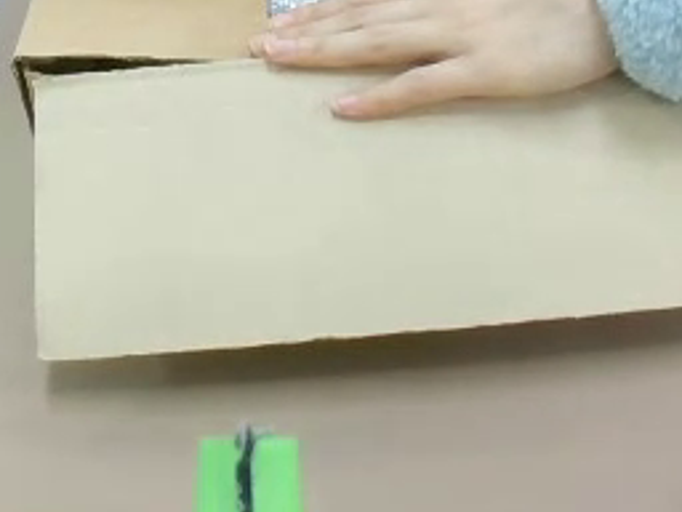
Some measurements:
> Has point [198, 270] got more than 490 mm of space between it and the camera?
No.
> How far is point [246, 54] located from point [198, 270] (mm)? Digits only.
101
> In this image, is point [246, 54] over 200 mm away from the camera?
Yes.
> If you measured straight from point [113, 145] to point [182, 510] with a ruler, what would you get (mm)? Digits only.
154
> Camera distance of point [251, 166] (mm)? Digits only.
391
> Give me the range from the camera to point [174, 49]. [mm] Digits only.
412
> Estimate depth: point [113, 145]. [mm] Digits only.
390
